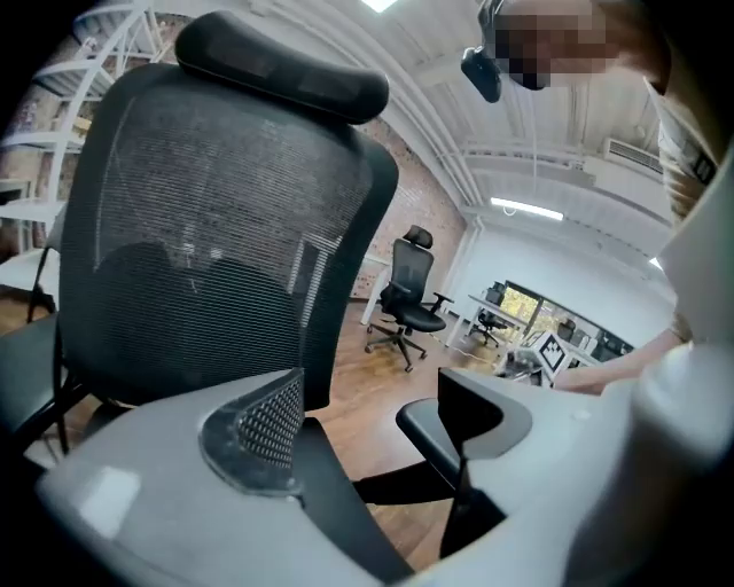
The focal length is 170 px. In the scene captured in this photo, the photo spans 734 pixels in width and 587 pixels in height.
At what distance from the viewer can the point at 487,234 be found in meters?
3.644

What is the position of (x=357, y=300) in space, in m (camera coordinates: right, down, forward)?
(-0.193, 0.190, 2.498)

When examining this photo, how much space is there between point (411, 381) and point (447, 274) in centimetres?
365.0

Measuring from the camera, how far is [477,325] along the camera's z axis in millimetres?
3502

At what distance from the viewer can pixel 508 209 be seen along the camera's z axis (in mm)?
2764

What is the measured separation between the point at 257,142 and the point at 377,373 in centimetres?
136.1

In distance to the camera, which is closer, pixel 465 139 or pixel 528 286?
pixel 465 139

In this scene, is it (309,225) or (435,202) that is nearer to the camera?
(309,225)

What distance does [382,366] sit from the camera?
132.2 cm

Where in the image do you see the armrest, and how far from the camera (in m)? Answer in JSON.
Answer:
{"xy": [431, 433], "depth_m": 0.146}

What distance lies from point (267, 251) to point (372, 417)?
1.000 m

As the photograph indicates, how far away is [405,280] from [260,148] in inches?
61.07

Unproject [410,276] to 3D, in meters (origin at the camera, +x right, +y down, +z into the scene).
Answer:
(0.384, -0.108, 1.657)

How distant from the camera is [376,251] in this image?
2.385 meters

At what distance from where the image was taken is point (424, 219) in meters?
2.813

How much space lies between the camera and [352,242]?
258 mm

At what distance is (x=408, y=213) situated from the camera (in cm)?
250.8

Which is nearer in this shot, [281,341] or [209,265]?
[209,265]
